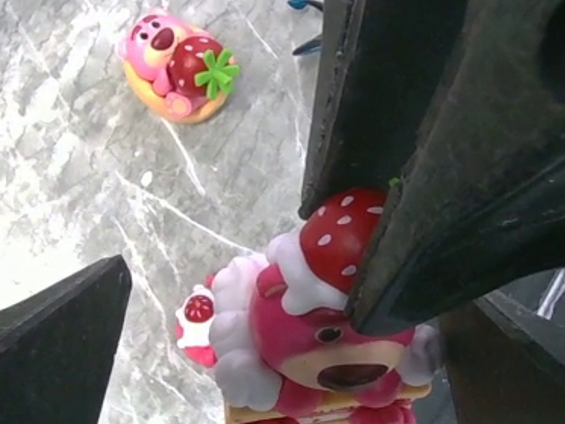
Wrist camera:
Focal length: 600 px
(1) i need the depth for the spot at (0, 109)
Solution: 0.329 meters
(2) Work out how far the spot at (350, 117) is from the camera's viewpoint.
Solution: 0.094 meters
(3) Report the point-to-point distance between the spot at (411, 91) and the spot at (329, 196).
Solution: 0.027 meters
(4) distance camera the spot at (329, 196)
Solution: 0.111 meters
